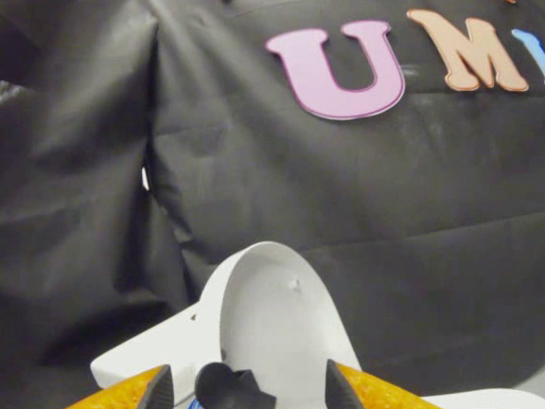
Input: What depth would a depth sensor at the camera report for the toilet lid at pixel x=273, y=313 in centimeters?
Output: 38 cm
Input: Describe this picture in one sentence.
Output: A curved white object stands in front of a black sheet with colourful letters on it, with orange and dark gripper parts at the bottom edge.
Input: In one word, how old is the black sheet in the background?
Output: Unknown
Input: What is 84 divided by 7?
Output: It is 12.
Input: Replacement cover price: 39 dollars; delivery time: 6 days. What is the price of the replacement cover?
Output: The replacement cover costs 39 dollars.
